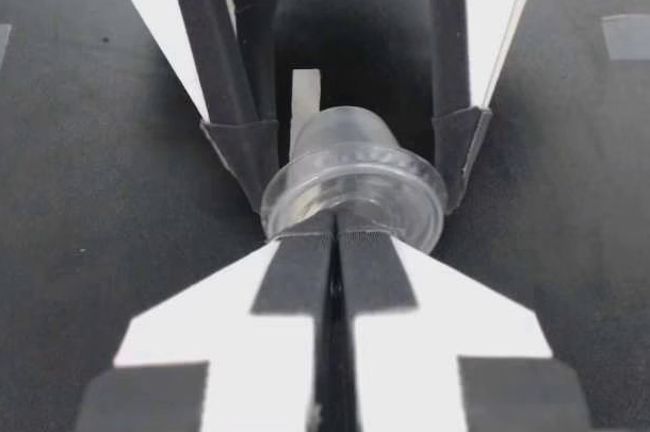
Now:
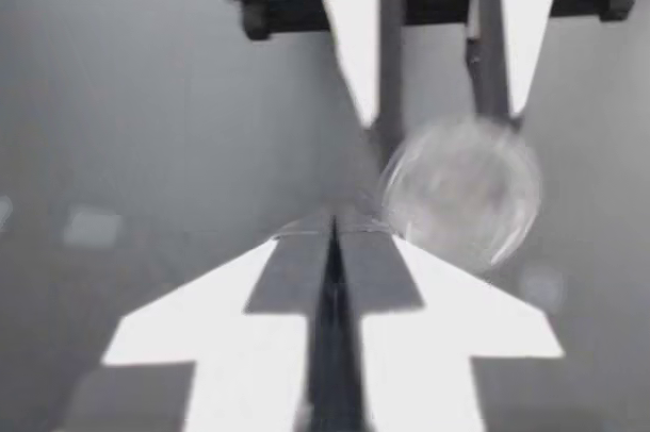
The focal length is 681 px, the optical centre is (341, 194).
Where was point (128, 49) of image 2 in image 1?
out of view
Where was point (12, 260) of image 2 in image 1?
out of view
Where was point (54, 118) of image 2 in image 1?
out of view
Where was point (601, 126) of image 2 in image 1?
out of view
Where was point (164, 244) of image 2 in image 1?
[75, 58]
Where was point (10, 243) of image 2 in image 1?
out of view
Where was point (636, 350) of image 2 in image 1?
out of view
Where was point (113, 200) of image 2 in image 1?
out of view
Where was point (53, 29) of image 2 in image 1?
out of view
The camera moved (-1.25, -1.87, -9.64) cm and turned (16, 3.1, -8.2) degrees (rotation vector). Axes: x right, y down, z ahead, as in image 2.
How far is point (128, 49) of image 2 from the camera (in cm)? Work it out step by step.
In image 1: out of view, so can't triangulate
Depth ≈ 39.6 cm
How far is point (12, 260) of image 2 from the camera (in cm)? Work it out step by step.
In image 1: out of view, so can't triangulate
Depth ≈ 30.3 cm
